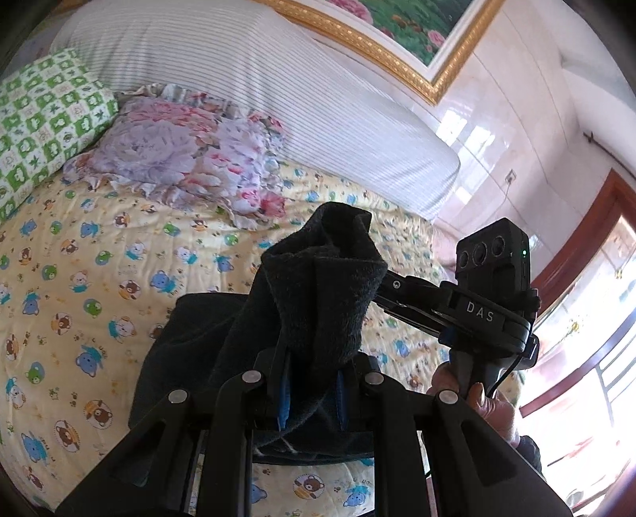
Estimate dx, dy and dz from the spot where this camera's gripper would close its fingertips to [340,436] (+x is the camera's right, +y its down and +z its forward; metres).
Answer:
(0.024, 0.114, 0.048)

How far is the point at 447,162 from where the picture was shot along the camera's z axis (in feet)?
2.47

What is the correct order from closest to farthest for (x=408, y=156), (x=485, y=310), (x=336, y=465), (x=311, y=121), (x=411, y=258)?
1. (x=485, y=310)
2. (x=336, y=465)
3. (x=311, y=121)
4. (x=411, y=258)
5. (x=408, y=156)

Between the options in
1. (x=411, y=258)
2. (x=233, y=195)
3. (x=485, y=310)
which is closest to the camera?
(x=485, y=310)

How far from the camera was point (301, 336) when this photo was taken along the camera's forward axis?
0.10 meters

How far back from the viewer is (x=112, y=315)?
0.20 meters

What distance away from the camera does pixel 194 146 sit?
37.4 centimetres

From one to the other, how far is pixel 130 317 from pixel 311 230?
23.9 centimetres

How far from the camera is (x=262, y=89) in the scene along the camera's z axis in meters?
0.45

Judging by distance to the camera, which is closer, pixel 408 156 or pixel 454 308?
pixel 454 308

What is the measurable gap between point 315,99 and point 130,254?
53.5 cm

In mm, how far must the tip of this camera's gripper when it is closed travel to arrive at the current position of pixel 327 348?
40

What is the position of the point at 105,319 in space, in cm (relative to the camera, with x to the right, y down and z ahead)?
(-22.9, 5.7, 19.6)

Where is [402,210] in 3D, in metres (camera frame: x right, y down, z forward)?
(0.298, -0.190, 0.764)

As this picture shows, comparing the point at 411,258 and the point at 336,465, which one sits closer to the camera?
the point at 336,465

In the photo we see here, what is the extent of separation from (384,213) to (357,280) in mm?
681

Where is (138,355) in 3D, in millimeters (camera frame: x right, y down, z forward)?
(-181, 91, 197)

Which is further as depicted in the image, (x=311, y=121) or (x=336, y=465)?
(x=311, y=121)

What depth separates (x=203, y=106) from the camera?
1.403ft

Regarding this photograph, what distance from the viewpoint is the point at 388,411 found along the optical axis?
0.207 feet

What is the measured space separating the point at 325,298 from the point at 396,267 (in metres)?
0.48

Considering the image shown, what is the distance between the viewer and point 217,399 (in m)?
0.07

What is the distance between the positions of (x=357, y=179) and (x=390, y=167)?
12.4cm

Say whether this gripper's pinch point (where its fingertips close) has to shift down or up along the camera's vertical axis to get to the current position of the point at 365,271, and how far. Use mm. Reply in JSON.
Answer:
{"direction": "up", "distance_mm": 34}

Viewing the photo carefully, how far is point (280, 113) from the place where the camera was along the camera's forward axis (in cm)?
50.7

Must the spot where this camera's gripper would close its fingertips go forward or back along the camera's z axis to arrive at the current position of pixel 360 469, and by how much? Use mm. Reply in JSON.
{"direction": "forward", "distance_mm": 65}

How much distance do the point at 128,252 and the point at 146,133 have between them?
24.3 centimetres
